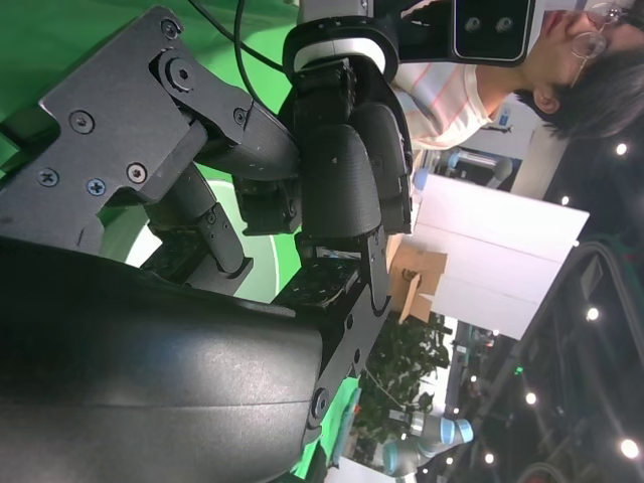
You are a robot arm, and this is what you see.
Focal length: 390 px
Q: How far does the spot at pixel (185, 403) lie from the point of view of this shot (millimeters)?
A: 71 mm
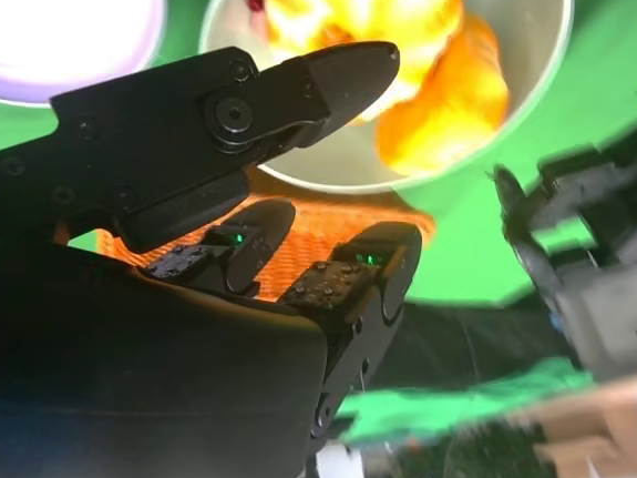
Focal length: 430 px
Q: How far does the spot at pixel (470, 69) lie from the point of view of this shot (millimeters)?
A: 254 mm
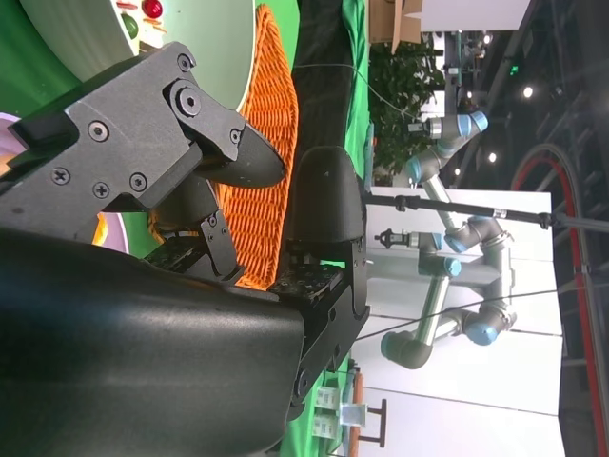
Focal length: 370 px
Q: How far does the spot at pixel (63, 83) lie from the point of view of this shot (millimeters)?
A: 241 mm
